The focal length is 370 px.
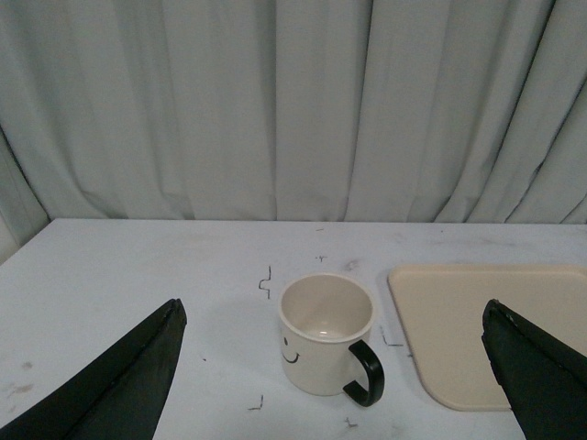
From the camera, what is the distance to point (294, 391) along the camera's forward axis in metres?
0.364

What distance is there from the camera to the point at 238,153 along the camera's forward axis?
551 mm

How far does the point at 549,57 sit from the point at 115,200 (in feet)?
2.196

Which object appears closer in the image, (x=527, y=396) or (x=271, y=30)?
(x=527, y=396)

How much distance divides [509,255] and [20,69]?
74.2 centimetres

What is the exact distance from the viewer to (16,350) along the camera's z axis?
1.318ft

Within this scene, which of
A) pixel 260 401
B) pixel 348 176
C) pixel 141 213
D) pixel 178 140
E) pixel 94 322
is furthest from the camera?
pixel 141 213

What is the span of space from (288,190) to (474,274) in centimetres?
30.4

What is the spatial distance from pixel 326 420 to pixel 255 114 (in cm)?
39.1

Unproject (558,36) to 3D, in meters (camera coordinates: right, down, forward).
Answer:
(0.329, -0.235, 0.450)

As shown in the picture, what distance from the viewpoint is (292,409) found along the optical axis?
348mm

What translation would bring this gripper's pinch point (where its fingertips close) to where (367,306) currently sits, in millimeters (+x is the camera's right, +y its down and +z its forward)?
(63, 57, 251)

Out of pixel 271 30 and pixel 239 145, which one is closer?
pixel 271 30

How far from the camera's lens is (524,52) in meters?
0.468

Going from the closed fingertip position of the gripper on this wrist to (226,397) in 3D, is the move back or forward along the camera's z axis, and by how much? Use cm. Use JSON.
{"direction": "forward", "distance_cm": 25.5}

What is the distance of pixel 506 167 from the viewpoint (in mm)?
562

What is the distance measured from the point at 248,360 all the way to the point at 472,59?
473mm

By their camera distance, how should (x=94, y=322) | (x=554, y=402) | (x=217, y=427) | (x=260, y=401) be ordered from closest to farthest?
1. (x=554, y=402)
2. (x=217, y=427)
3. (x=260, y=401)
4. (x=94, y=322)

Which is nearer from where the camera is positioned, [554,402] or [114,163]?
[554,402]

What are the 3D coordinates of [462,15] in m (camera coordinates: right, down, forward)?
(0.210, -0.261, 0.449)

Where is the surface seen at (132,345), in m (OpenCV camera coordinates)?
(-0.035, 0.026, 0.079)

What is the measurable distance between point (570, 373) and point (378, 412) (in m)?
0.312

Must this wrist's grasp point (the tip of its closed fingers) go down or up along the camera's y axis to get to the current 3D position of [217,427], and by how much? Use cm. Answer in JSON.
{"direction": "down", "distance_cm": 16.3}

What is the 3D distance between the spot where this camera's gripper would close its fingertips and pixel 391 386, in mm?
316

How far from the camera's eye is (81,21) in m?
0.439

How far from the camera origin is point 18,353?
398 millimetres

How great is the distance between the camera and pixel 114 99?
0.494 m
